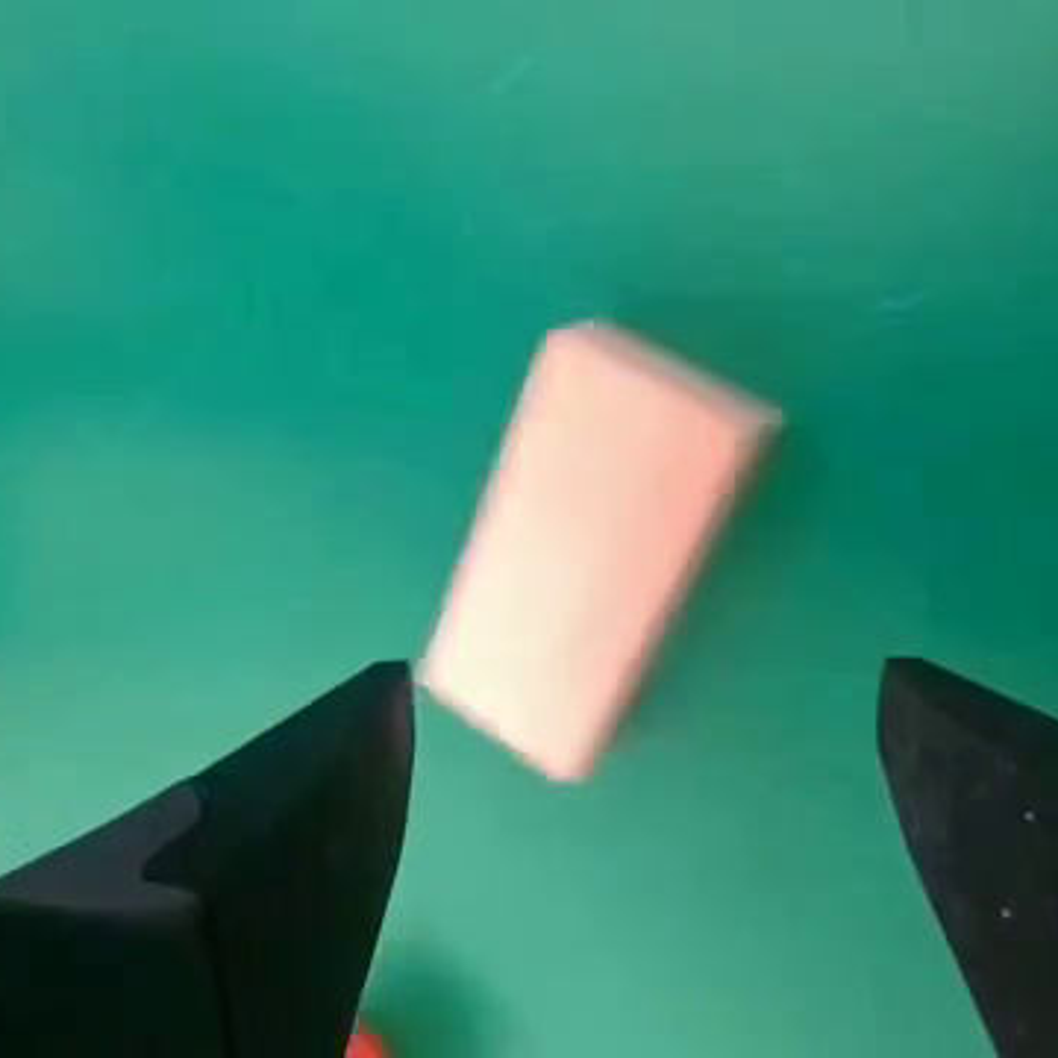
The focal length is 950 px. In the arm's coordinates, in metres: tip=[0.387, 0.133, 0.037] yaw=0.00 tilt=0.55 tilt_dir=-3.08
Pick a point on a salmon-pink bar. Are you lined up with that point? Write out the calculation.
Salmon-pink bar: at (636, 436)
Spot straight below the gripper: (772, 563)
Gap right in the image ≈ -0.017 m
Gap up in the image ≈ 0.021 m
Image right, in the arm's axes = (cos(yaw), sin(yaw)) = (cos(0.00), sin(0.00)) = (1.000, 0.000)
Image up, in the arm's axes = (-sin(yaw), cos(yaw)) = (0.000, 1.000)
Move = gap right × image right + gap up × image up = -0.017 × (1.000, 0.000) + 0.021 × (0.000, 1.000) = (-0.017, 0.021) m
New position = tip + move = (0.387, 0.133) + (-0.017, 0.021) = (0.370, 0.154) m
Length of the move = √((-0.017)² + 0.021²) = 0.027 m
Lined up (within 0.02 m)? 0.027 ≥ 0.02, so no
